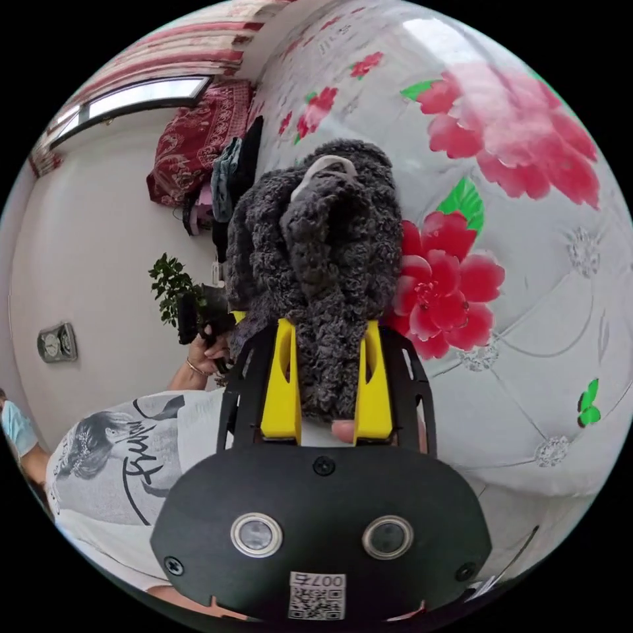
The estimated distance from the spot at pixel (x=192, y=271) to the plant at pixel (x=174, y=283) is 17.2 in.
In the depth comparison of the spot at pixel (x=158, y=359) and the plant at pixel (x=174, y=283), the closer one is the plant at pixel (x=174, y=283).
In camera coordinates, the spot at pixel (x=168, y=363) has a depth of 42.8 in.
